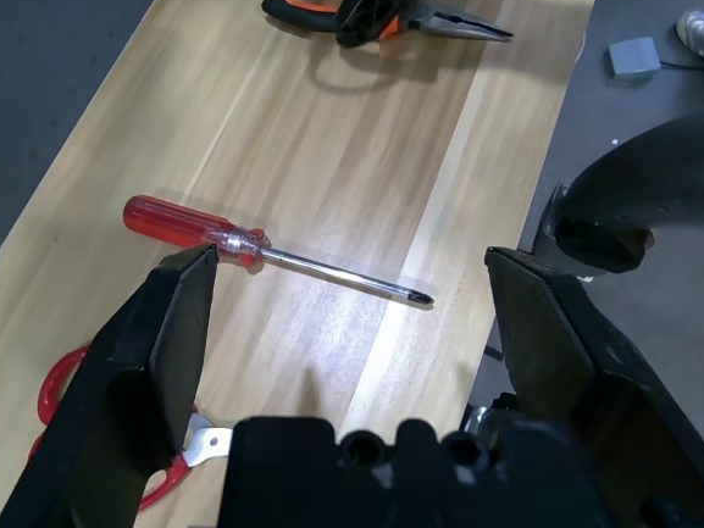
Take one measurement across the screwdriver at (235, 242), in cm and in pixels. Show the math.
Real size ≈ 17.7 cm
Opposite edges: (124, 206), (423, 305)
Size in pixels = √((423 − 124)² + (305 − 206)²) = 315 px
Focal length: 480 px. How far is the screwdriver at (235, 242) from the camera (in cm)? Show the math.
Distance = focal length × real size / size in pixels = 480 × 17.7 / 315 = 27.0 cm
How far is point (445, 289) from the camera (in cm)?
25.5
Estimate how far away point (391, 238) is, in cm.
26.9
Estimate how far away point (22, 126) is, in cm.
28.7
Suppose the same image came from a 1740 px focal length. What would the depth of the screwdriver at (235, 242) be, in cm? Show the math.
Distance = focal length × real size / size in pixels = 1740 × 17.7 / 315 = 97.8 cm
